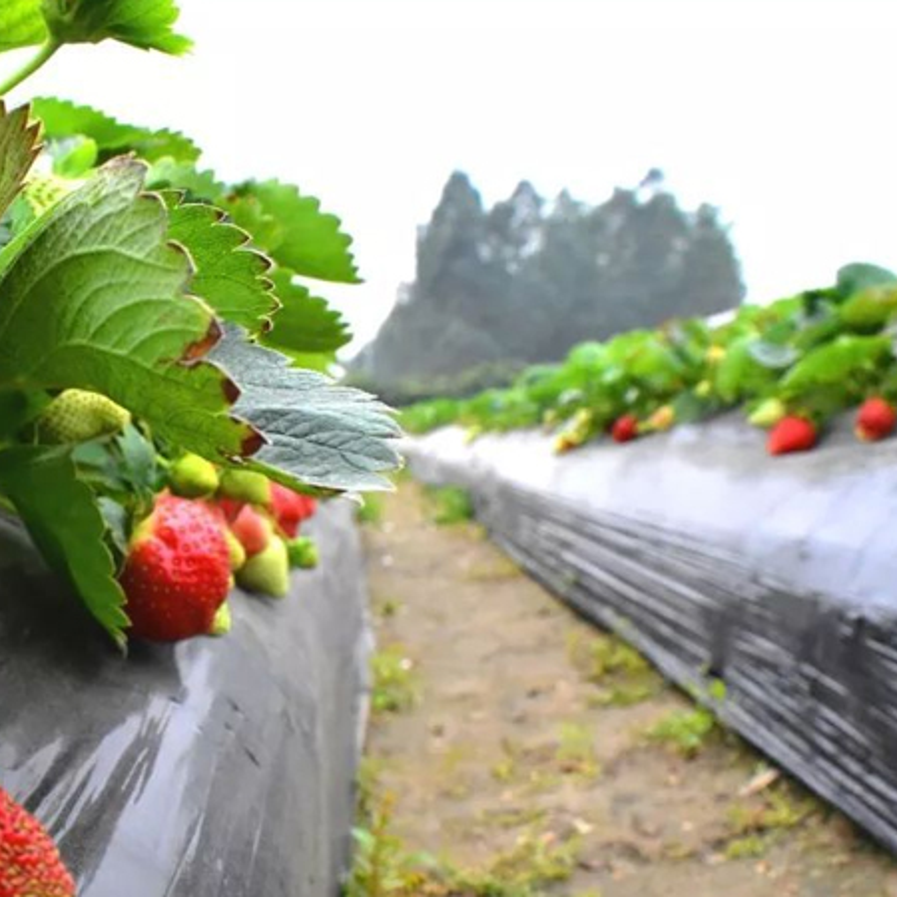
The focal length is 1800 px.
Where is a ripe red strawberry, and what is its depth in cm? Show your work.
Location: (176, 571)
Edges: (162, 640), (188, 499)
Apparent size = √((188 − 162)² + (640 − 499)²) = 143 px
Actual size ≈ 4.1 cm
Distance from the camera = focal length × actual size ÷ apparent size = 1800 × 4.1 ÷ 143 = 51.6 cm
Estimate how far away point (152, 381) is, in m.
0.32
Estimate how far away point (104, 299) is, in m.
0.33
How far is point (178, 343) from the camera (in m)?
0.31
